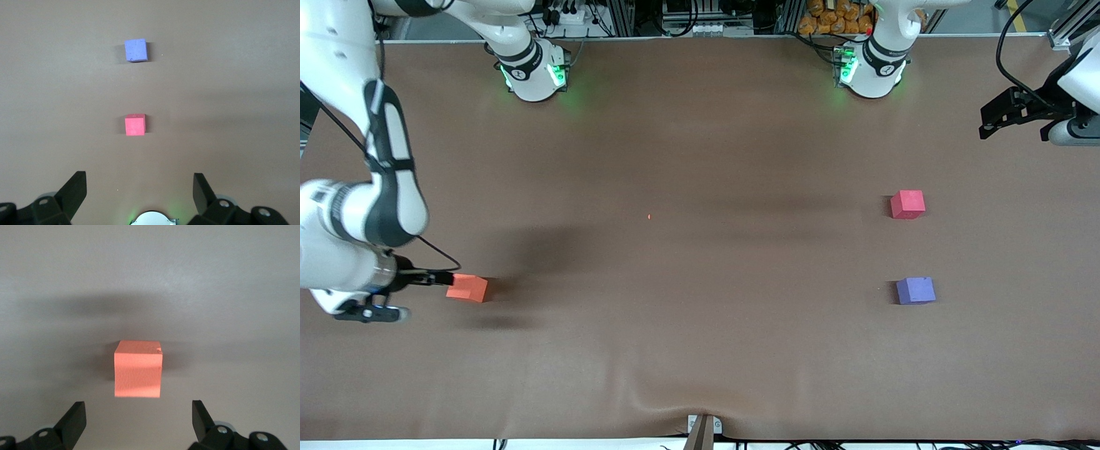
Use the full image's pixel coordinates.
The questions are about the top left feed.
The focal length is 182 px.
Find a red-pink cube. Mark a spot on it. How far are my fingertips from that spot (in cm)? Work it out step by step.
Where the fingertips would meet: pixel (140, 183), depth ~ 16.4 cm
Red-pink cube: pixel (135, 124), depth ~ 59.3 cm
Forward = object depth - fingertip depth = 59.3 - 16.4 = 42.9 cm
Right of the fingertips ~ -4.3 cm
Down from the fingertips ~ -2.8 cm
Straight-line distance = sqrt(forward**2 + right**2 + down**2) = sqrt(42.9**2 + (-4.3)**2 + (-2.8)**2) = 43.2 cm
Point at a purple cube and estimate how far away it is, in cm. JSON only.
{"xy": [136, 49], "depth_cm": 54.0}
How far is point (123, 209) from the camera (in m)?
0.734
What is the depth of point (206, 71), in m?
0.602
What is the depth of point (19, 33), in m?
0.598
